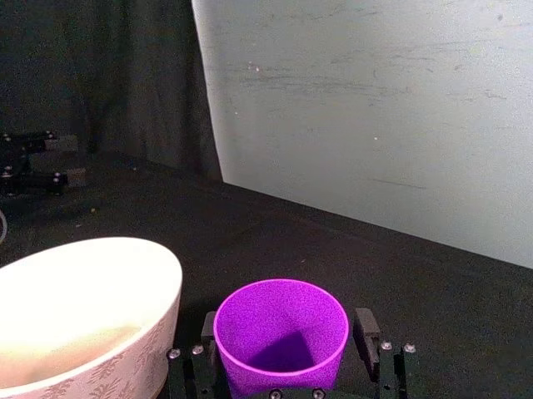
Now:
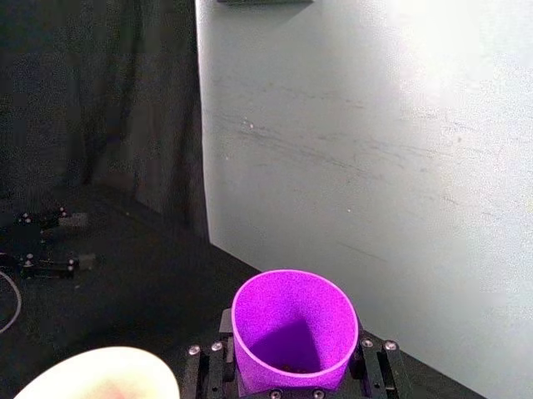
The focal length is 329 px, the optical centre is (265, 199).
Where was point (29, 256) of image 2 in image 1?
[7, 168]
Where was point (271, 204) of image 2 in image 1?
[288, 152]
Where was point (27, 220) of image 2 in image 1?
[7, 139]
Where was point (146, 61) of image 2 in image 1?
[137, 14]
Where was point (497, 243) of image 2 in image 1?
out of view
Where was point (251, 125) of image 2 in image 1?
[257, 69]
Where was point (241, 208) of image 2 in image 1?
[257, 164]
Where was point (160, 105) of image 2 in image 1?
[158, 61]
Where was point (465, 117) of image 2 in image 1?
out of view
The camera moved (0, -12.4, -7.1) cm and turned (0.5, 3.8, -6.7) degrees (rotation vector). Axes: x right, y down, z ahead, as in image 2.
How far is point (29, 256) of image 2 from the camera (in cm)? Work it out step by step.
Match in image 1: (7, 168)
Lens distortion: small
Without the rotation = (7, 168) rotated by (-0.5, -3.8, 6.7) degrees = (-24, 136)
Parallax in y = 136 - 256 = -120 px
Pixels from centre = 136 - 199 = -63 px
Depth = (focal length · move down - pixels from centre · move ahead) / parallax = (329 · (-12.4) - (-63) · (-7.1)) / (-120) = (-4079.6 - 447.3) / (-120) = -4526.9 / (-120) = 37.7 cm
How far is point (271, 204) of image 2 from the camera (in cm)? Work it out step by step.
Match in image 1: (288, 152)
Lens distortion: small
Without the rotation = (288, 152) rotated by (-0.5, -3.8, 6.7) degrees = (271, 157)
Parallax in y = 157 - 204 = -47 px
Pixels from centre = 157 - 199 = -42 px
Depth = (focal length · move down - pixels from centre · move ahead) / parallax = (329 · (-12.4) - (-42) · (-7.1)) / (-47) = (-4079.6 - 298.2) / (-47) = -4377.8 / (-47) = 93.1 cm
